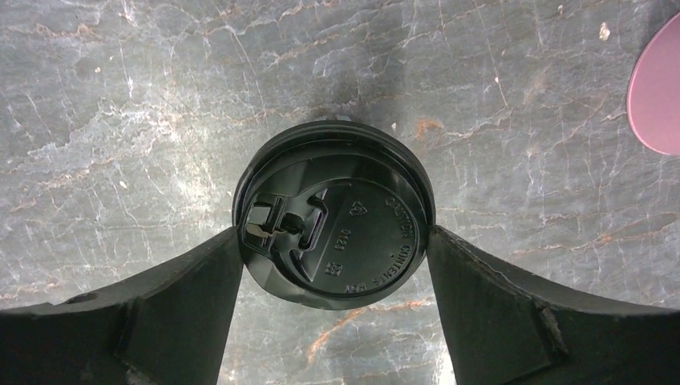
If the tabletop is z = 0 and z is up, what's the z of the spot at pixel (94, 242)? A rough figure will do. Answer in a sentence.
Its height is 0 cm.
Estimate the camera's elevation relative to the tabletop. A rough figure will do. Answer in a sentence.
The camera is at 23 cm.
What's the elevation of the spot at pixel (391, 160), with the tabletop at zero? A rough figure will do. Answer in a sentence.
Its height is 10 cm.
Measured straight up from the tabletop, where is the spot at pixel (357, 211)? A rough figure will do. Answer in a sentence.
It's 11 cm up.
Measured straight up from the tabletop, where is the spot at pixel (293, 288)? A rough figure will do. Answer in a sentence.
It's 11 cm up.
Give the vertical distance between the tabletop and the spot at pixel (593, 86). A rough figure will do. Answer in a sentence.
It's 0 cm up.
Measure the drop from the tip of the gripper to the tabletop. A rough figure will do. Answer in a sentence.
The tips are 10 cm up.
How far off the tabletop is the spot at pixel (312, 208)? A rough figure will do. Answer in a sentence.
It's 11 cm up.
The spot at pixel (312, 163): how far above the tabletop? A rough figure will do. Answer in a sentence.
Its height is 11 cm.
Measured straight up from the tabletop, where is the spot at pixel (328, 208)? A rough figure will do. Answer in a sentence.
Its height is 11 cm.
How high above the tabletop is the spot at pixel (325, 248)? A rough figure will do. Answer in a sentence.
Its height is 11 cm.
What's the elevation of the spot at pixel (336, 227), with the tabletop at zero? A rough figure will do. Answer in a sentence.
It's 11 cm up.
